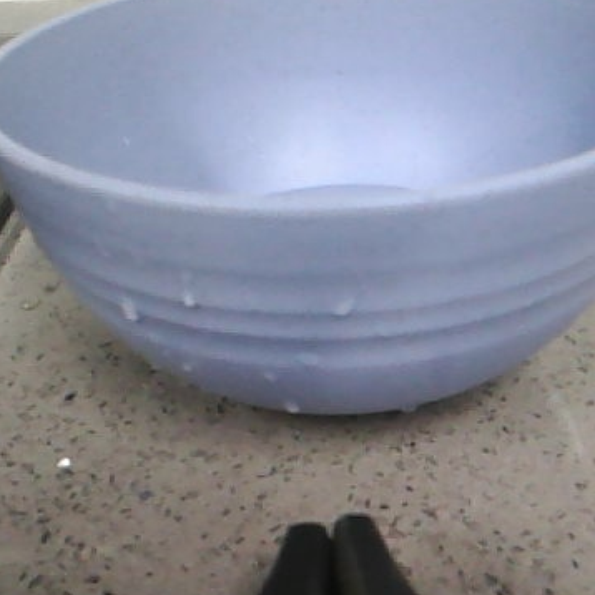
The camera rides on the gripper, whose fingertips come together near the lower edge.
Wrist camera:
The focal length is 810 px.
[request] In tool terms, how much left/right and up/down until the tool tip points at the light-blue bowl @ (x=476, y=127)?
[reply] right: 41 mm, then up: 51 mm
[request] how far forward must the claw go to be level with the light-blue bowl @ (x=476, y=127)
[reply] about 140 mm
